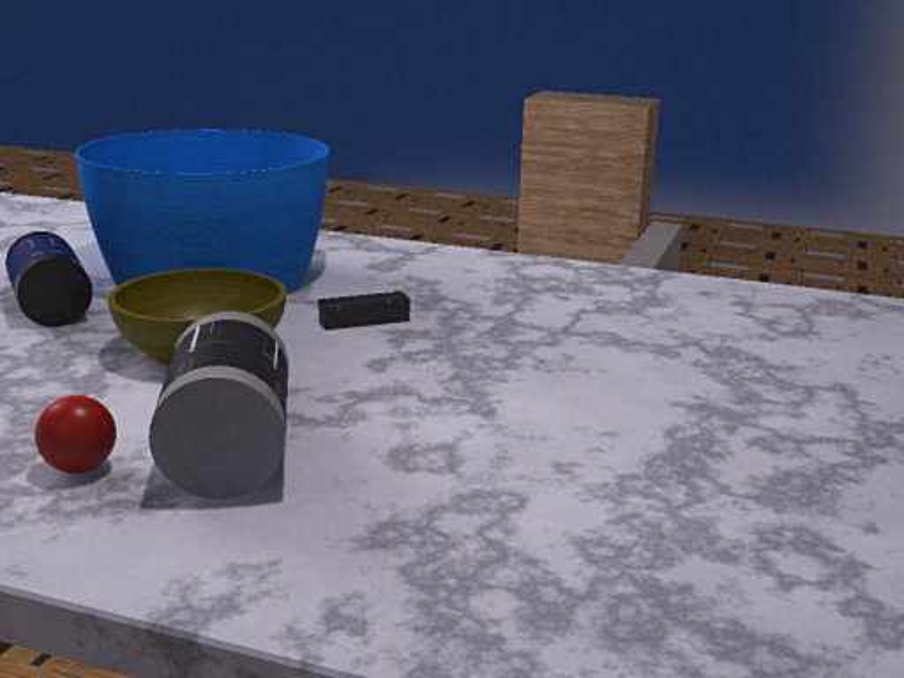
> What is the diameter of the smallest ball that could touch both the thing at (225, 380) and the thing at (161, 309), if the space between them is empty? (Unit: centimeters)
0.7
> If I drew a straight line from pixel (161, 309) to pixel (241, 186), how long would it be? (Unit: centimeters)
10.4
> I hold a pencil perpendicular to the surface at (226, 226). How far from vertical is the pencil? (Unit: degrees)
81
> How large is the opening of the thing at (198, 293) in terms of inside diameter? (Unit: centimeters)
10.6
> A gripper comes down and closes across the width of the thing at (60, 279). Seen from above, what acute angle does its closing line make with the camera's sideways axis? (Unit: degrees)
27
